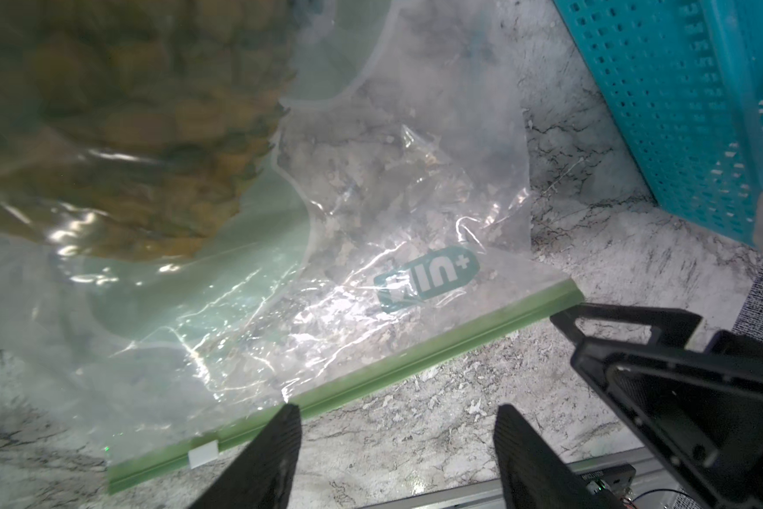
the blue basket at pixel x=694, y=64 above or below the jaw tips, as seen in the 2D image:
Above
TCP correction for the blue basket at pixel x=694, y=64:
Right by 0.18 meters / up by 0.10 meters
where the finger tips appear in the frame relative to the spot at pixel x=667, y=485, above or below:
Above
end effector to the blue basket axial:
0.14 meters
